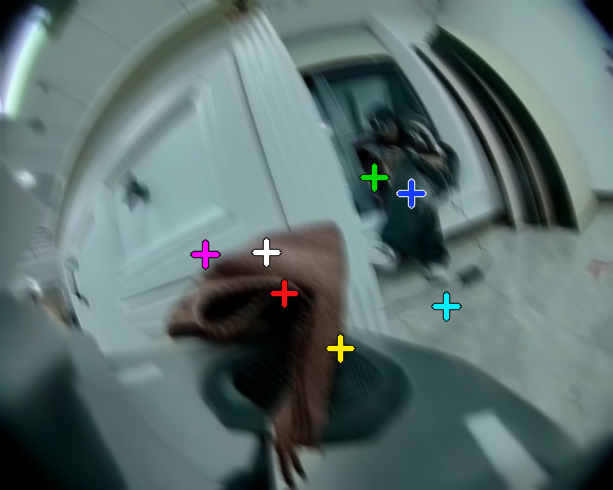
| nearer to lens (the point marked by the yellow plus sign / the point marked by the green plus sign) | point marked by the yellow plus sign |
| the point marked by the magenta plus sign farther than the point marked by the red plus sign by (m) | 0.05 |
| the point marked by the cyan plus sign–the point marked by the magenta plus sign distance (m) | 0.74 |
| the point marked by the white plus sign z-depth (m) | 0.09 |
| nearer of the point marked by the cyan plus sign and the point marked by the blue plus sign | point marked by the cyan plus sign |
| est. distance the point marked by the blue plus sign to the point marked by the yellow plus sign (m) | 0.74 |
